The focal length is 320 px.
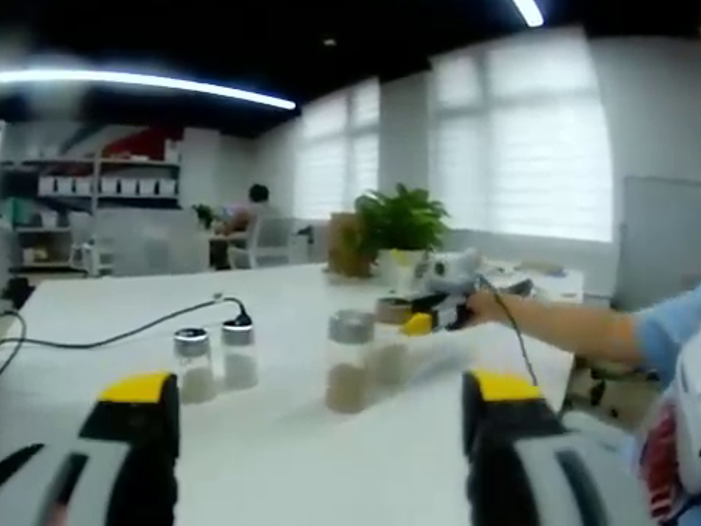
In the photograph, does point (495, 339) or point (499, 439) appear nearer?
point (499, 439)

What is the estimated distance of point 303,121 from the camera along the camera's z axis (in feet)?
13.825

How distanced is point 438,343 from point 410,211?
581 millimetres

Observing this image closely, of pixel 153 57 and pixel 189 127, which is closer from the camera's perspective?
pixel 153 57

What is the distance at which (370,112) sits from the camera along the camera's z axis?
3.294m

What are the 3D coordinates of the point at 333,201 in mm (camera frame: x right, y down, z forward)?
(-212, -777, 3861)

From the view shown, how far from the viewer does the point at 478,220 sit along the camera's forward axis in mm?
2513

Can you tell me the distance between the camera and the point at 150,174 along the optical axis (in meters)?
4.047

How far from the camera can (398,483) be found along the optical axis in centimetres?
23.8

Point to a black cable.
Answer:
[121,336]

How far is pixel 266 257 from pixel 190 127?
3387mm

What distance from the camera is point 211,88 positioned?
10.110 ft

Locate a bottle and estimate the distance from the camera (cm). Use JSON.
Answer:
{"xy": [389, 358], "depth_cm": 41.3}

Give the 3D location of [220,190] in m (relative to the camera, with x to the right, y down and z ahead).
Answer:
(-2.222, -1.222, 4.884)

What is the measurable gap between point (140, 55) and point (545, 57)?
13.870ft

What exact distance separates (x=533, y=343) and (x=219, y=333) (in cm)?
65.6

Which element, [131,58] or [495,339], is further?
[131,58]

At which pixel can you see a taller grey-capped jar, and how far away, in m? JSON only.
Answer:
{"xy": [348, 363], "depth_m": 0.349}

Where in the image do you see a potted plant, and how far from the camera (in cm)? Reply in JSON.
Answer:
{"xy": [398, 226], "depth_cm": 107.6}

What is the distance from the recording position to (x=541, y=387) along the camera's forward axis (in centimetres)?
39.2

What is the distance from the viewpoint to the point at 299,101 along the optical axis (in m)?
4.238
